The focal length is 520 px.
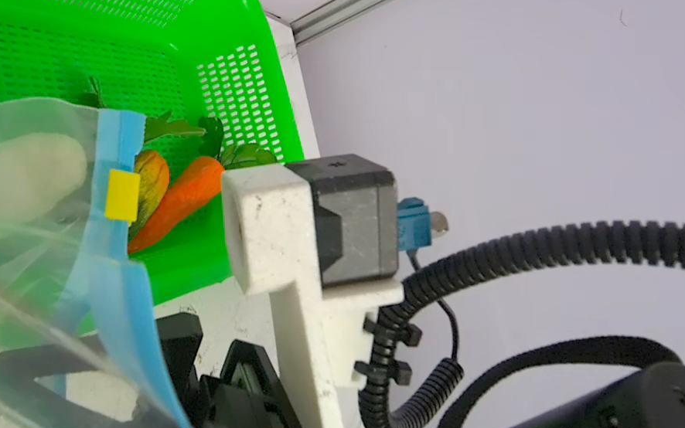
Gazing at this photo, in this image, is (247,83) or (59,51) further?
(247,83)

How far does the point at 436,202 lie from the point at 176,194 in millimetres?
453

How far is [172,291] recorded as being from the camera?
1.105ft

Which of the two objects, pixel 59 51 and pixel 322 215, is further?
pixel 59 51

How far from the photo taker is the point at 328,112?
2.824 ft

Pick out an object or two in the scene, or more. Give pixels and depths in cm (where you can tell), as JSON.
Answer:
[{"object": "carrot", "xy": [177, 201], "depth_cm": 43.7}, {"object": "yellow slider", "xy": [123, 193]}]

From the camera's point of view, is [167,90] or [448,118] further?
[448,118]

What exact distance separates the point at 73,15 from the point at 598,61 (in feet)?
2.021

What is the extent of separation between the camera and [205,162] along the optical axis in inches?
18.80

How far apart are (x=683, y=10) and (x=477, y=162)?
0.856ft

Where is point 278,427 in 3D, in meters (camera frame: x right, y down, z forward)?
(-0.022, 0.063, 0.172)

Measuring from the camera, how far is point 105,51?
434 millimetres

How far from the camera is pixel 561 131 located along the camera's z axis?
74.4 cm

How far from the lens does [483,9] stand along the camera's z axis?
2.510ft

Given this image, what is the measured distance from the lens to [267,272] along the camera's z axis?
143mm

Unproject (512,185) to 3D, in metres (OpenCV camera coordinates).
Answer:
(0.207, -0.039, 0.768)

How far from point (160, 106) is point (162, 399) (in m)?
0.428

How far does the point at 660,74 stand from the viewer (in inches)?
27.67
